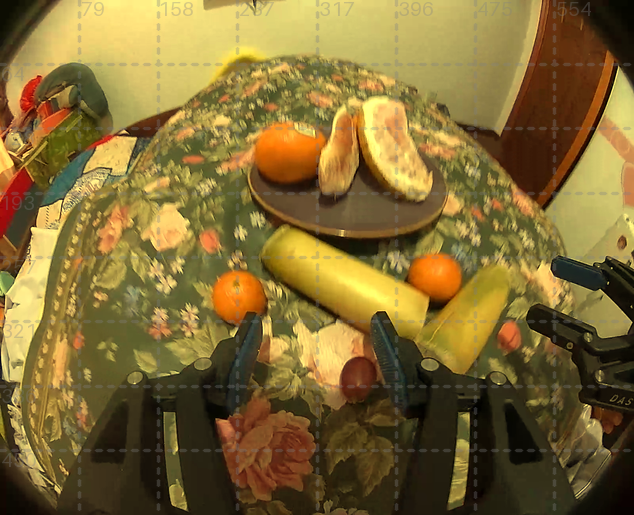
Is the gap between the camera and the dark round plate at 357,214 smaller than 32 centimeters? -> yes
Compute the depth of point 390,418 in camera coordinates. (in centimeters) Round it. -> 11 centimeters
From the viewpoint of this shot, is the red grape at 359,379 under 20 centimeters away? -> yes
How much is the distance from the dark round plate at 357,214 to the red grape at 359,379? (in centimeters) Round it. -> 13 centimeters
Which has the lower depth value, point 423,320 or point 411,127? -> point 423,320
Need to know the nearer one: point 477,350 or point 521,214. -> point 477,350
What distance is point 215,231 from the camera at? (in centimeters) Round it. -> 18 centimeters
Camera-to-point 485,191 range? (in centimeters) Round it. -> 25 centimeters
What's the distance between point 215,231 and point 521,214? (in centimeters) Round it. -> 37 centimeters
